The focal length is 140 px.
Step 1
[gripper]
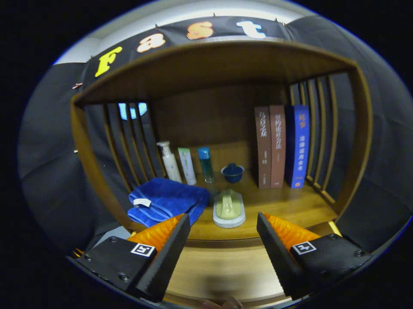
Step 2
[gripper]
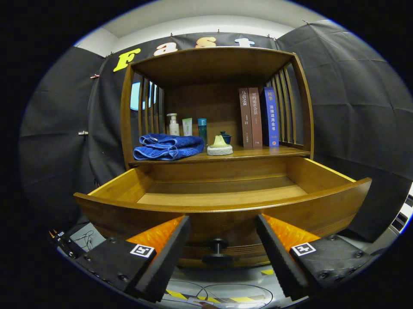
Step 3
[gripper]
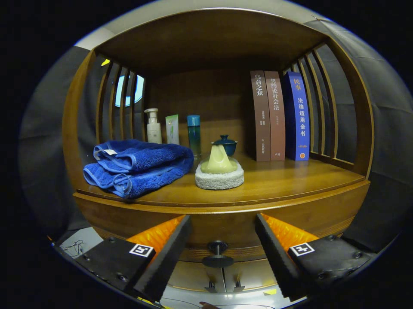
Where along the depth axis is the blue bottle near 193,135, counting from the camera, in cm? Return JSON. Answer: {"answer_cm": 39.4}
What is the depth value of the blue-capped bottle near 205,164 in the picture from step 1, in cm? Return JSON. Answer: {"answer_cm": 45.7}
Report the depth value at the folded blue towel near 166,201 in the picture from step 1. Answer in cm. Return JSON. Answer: {"answer_cm": 30.5}
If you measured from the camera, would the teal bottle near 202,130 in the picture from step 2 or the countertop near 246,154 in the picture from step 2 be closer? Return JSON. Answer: {"answer": "countertop"}
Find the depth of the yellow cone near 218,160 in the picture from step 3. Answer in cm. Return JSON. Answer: {"answer_cm": 19.4}
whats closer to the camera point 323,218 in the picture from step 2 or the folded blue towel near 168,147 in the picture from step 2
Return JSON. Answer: {"answer": "point 323,218 in the picture from step 2"}
